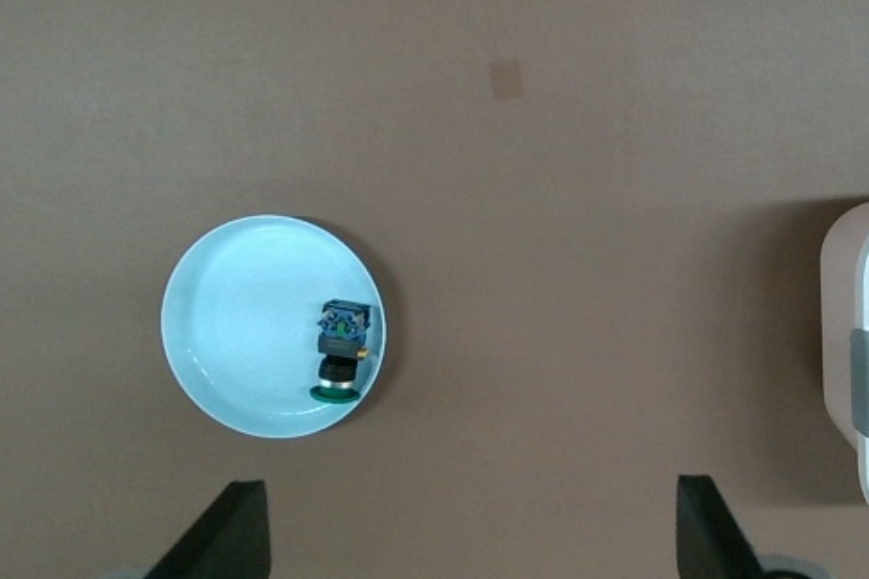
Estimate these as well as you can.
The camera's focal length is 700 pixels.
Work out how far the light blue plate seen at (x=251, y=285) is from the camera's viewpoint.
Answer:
Its depth is about 56.7 centimeters.
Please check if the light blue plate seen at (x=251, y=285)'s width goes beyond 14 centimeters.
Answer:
yes
